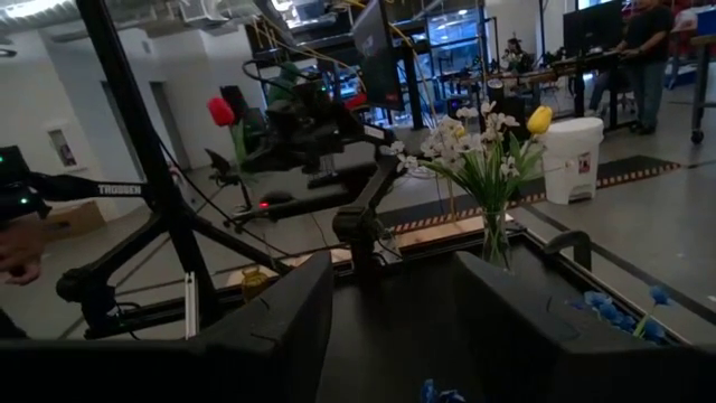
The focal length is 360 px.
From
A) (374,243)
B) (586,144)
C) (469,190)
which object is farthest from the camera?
(586,144)

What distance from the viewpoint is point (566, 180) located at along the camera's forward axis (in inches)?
108.15

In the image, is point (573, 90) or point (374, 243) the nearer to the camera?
point (374, 243)

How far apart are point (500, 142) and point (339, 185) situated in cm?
69.7

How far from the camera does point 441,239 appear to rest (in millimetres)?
885

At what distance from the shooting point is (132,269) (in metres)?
3.29

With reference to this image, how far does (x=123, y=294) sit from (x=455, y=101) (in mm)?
4668

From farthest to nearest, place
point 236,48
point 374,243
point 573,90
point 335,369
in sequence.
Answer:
point 236,48 → point 573,90 → point 374,243 → point 335,369

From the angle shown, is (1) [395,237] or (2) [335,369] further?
(1) [395,237]

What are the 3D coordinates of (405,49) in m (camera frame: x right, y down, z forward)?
(0.174, -0.590, 1.399)

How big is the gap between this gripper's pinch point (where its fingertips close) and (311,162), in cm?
53.2

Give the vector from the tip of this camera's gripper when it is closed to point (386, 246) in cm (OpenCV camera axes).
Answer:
(5.1, 9.0, 76.0)

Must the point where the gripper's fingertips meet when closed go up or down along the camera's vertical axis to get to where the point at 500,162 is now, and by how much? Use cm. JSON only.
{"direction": "up", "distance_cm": 8.5}

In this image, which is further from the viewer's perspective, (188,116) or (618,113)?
(188,116)

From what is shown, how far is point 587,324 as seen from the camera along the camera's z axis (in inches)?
2.45

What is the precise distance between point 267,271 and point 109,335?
1.232 ft

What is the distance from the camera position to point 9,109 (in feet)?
14.56

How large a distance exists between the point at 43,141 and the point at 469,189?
597.4cm

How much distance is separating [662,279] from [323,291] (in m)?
2.35

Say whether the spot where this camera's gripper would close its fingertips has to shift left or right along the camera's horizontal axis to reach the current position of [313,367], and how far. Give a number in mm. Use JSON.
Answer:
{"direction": "left", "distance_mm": 21}

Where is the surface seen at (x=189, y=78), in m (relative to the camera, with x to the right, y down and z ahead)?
(-2.559, -1.834, 5.363)

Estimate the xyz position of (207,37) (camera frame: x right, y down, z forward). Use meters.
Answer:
(-2.235, -2.394, 5.227)

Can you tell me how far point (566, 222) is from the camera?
255.3cm

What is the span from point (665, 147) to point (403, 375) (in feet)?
13.95

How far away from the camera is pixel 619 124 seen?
4264mm

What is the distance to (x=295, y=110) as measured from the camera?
633 millimetres

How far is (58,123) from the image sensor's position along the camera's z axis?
466.9 cm
